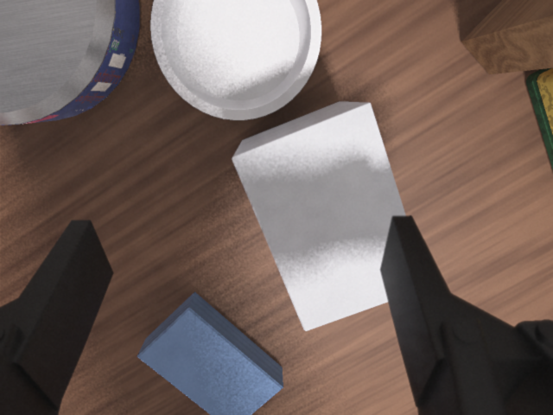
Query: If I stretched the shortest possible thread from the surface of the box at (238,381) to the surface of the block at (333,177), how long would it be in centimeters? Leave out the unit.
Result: 4.0
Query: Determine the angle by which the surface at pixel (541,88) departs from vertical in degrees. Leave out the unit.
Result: 7
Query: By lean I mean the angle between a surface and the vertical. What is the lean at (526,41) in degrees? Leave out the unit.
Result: 0
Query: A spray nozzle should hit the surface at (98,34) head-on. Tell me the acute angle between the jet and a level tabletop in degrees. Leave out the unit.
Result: 45
